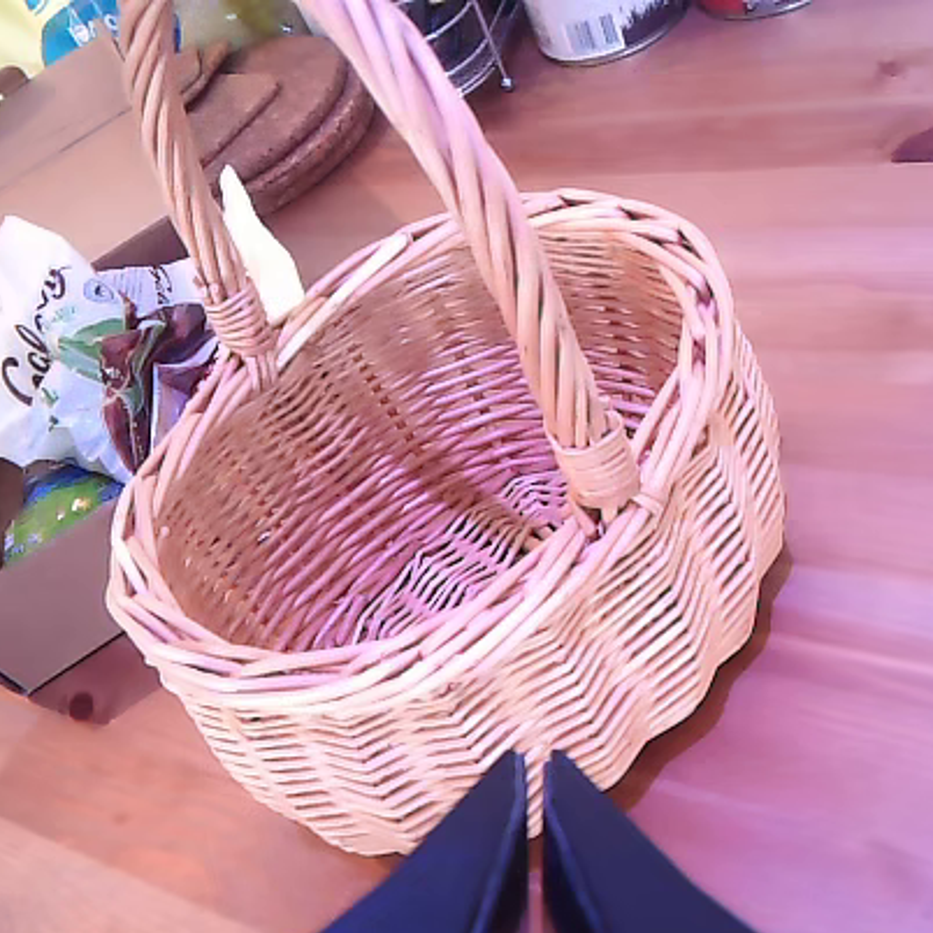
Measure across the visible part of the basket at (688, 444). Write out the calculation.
True span ≈ 20.1 cm
Opposite edges: (174, 423), (777, 438)
Span in pixels = sqrt((777 - 174)^2 + (438 - 423)^2) = 603 px
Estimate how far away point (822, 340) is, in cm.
44.4
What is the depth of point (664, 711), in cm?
32.7
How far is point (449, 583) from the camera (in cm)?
41.7
